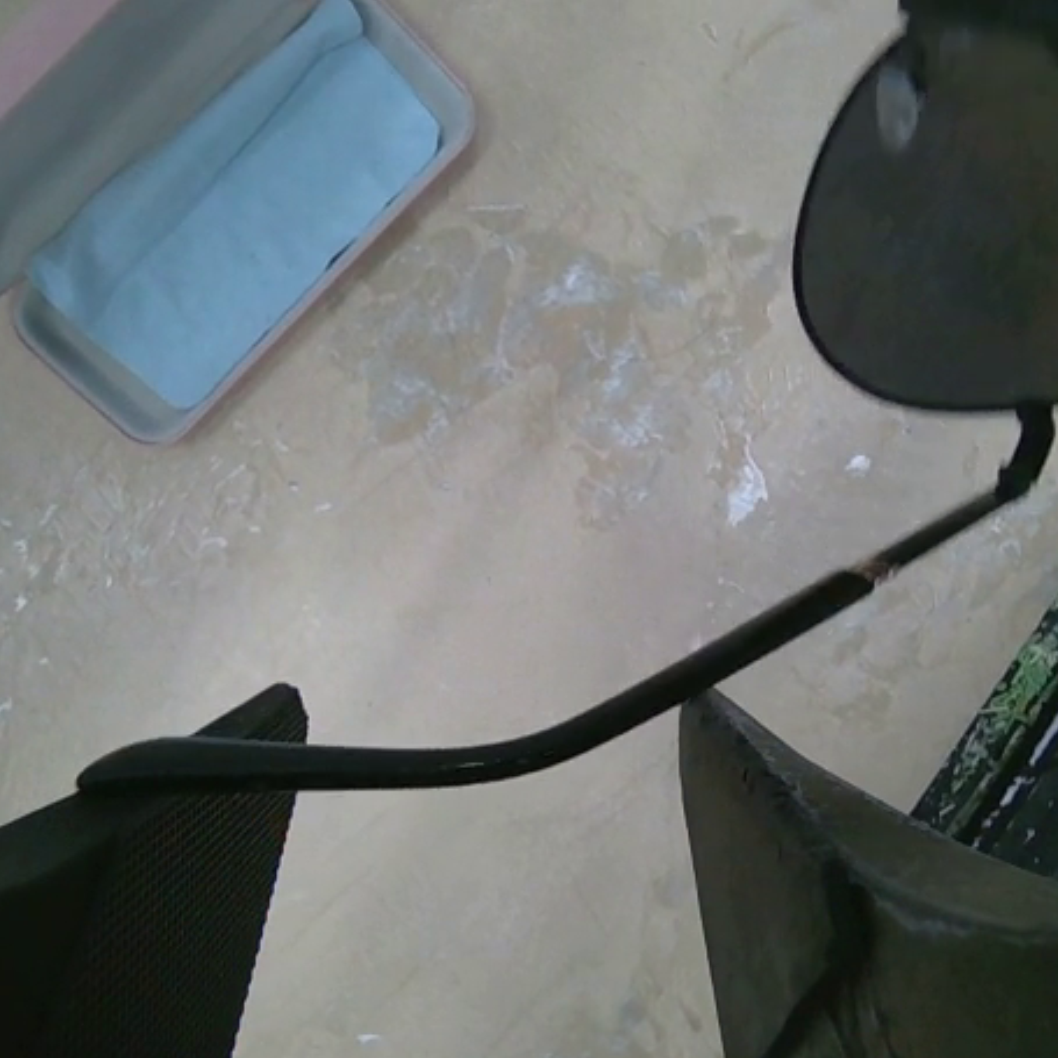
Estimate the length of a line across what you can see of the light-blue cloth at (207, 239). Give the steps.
Real size ≈ 13.6 cm
Endpoints: (101, 346), (385, 61)
Size in pixels = √((385 - 101)² + (346 - 61)²) = 402 px
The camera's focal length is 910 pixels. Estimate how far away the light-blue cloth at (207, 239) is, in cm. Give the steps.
Depth = focal length × real size / size in pixels = 910 × 13.6 / 402 = 30.8 cm
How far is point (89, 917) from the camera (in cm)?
7.6
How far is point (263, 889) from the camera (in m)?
0.12
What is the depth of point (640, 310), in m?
0.34
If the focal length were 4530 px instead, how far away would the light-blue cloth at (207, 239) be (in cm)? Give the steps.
Depth = focal length × real size / size in pixels = 4530 × 13.6 / 402 = 153.3 cm
